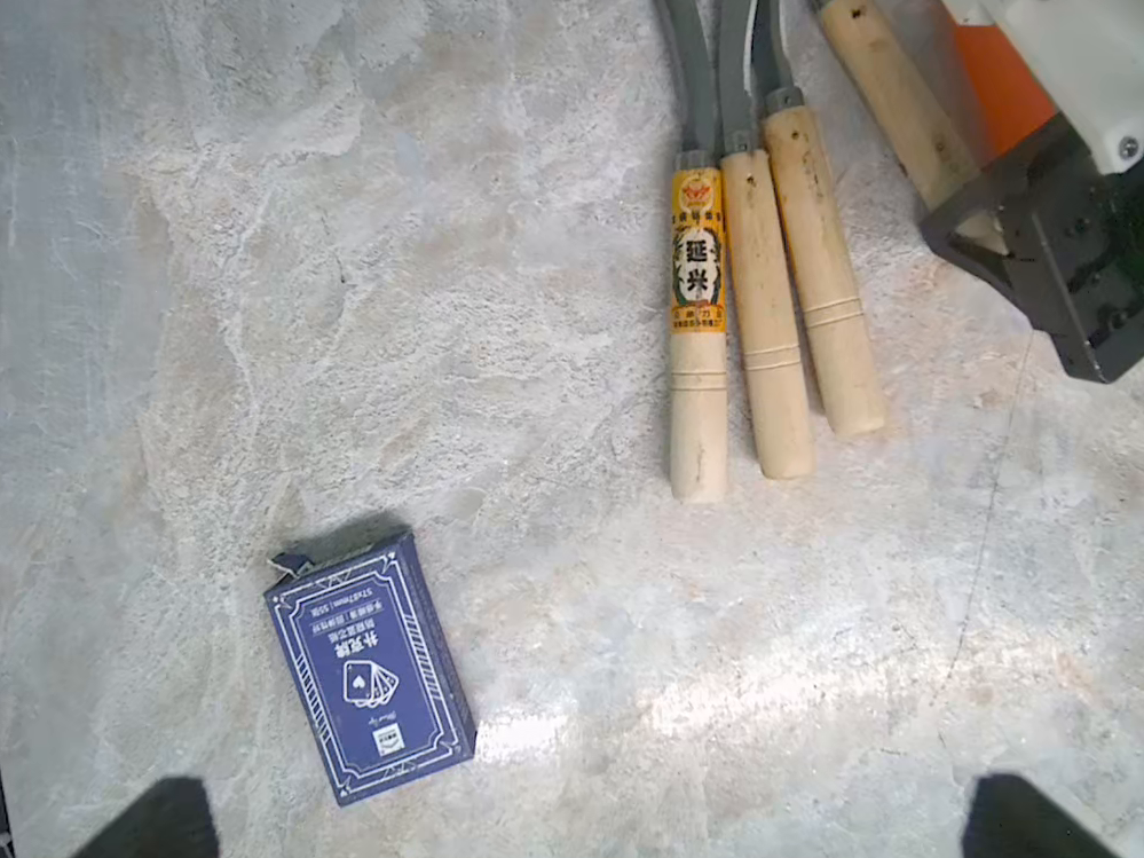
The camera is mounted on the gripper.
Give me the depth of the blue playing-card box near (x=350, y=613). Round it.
Approximately 32cm
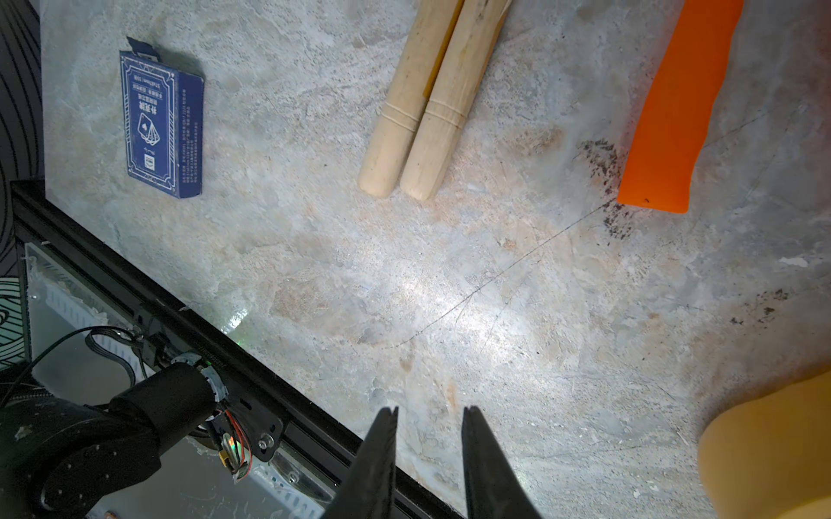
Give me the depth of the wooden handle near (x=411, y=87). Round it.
Approximately 16cm
